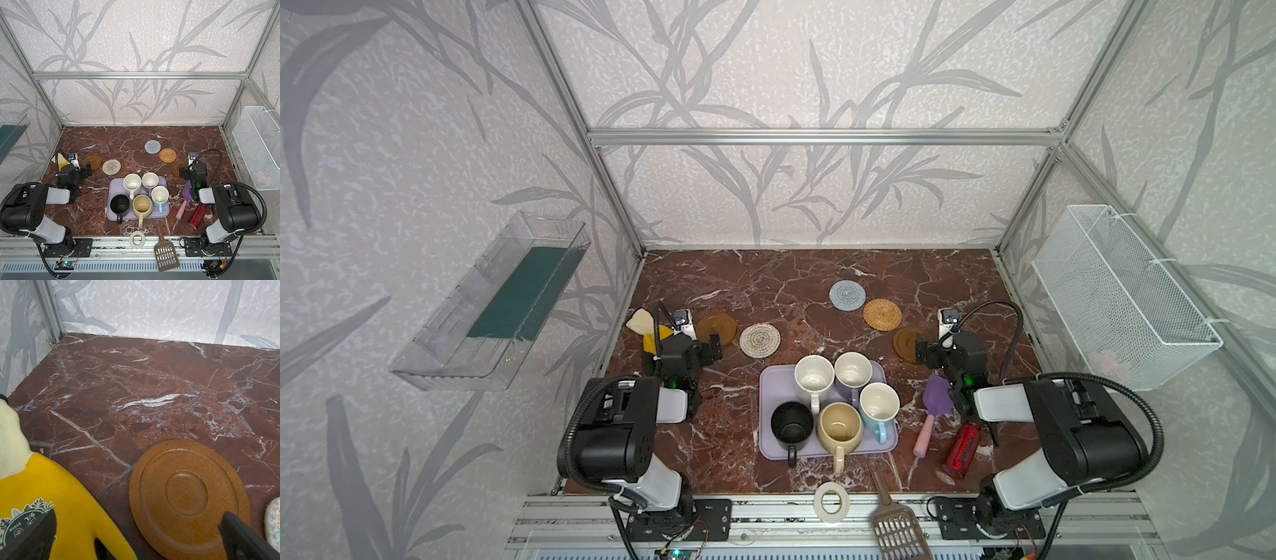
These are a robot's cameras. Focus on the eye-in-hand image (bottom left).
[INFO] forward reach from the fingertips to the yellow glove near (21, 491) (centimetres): 4.4
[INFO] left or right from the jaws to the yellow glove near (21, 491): left
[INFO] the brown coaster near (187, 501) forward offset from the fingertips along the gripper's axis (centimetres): 5.0
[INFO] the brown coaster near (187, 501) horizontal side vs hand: right
